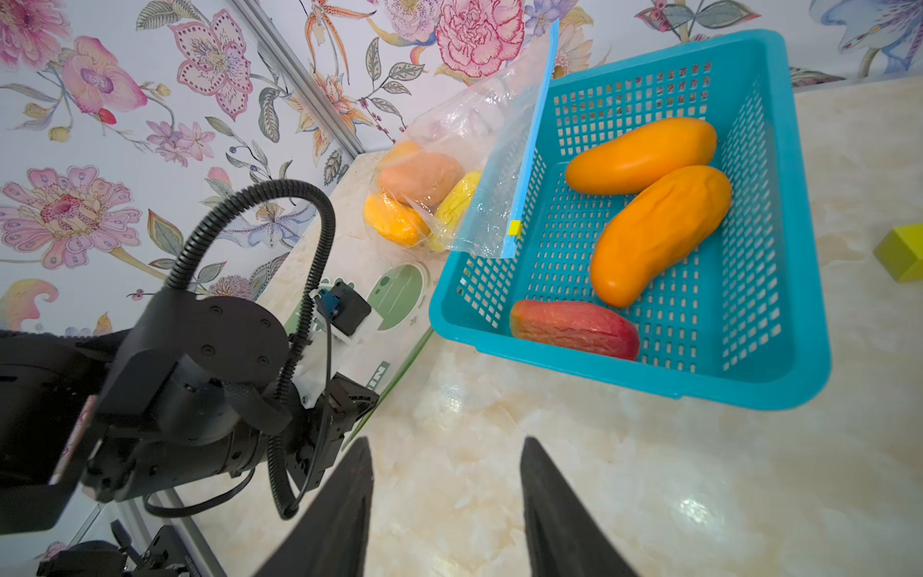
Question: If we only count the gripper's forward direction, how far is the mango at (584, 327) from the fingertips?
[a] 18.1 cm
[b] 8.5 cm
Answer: a

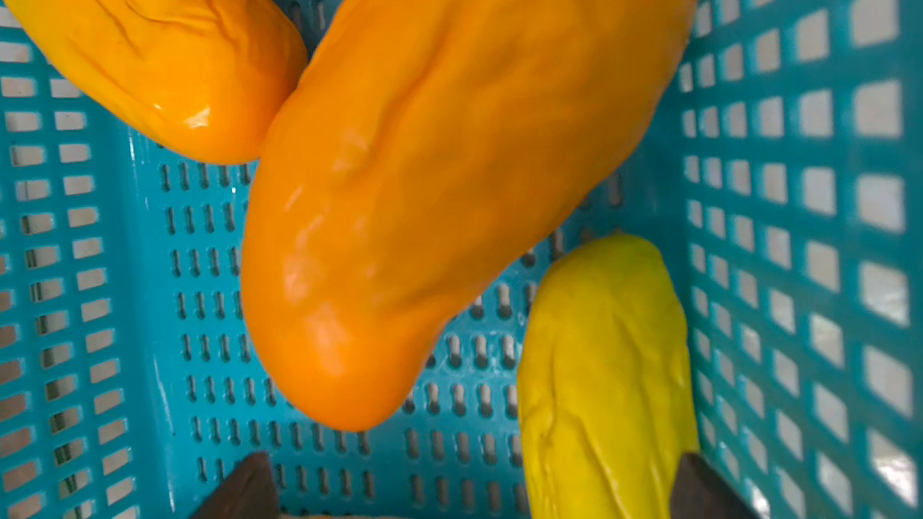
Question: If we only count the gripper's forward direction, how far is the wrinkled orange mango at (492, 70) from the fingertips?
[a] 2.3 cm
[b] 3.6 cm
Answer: b

